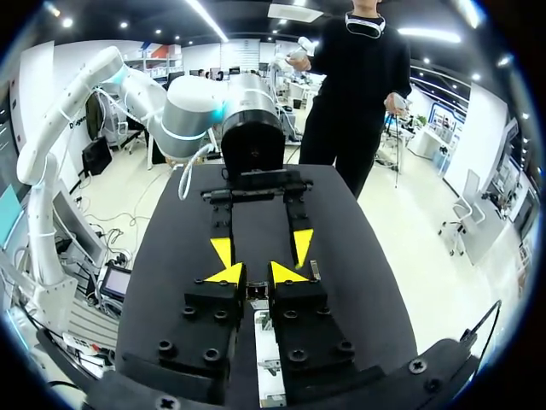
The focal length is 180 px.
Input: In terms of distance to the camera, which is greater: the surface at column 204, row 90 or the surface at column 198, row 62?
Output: the surface at column 198, row 62
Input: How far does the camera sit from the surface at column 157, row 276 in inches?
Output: about 13.7 inches
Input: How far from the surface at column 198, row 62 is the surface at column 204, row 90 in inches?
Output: about 217.2 inches
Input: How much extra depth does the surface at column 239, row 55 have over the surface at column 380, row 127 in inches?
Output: about 128.8 inches
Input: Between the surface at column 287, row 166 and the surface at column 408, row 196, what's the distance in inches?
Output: about 89.0 inches
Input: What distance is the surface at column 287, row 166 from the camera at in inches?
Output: about 27.5 inches
